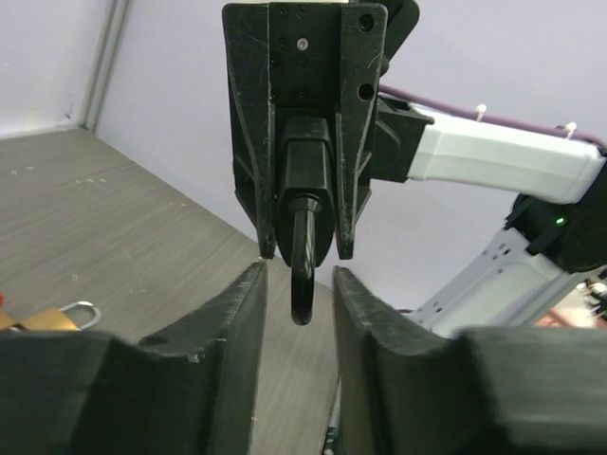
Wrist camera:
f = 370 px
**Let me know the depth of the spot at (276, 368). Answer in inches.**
approximately 21.3 in

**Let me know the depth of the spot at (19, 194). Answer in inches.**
approximately 22.0 in

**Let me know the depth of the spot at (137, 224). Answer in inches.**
approximately 25.2 in

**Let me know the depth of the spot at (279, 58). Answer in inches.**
approximately 7.6 in

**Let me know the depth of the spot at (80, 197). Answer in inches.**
approximately 24.5 in

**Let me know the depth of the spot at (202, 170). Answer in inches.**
approximately 32.3 in

